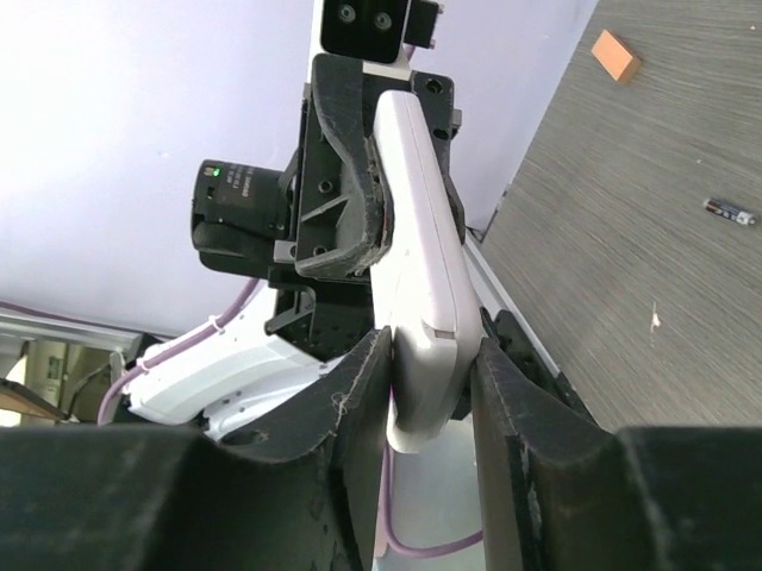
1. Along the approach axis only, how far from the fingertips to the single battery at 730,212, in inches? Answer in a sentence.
I'd say 7.1 inches.
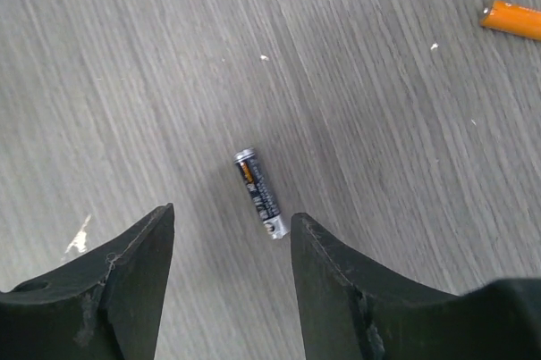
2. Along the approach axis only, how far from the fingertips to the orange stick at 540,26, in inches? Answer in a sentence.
I'd say 2.3 inches.
